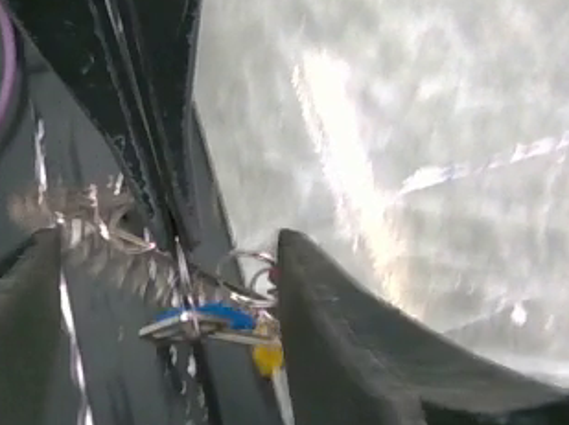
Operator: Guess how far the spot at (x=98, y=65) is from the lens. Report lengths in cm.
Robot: around 14.8 centimetres
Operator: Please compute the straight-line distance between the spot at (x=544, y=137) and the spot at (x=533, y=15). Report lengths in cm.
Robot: around 8.3 centimetres
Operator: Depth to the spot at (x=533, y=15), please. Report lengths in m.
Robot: around 0.462 metres
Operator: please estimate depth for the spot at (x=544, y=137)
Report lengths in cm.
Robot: around 43.6 centimetres
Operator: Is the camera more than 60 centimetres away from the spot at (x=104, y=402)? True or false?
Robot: false
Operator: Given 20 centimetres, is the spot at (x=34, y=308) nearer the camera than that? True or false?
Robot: true
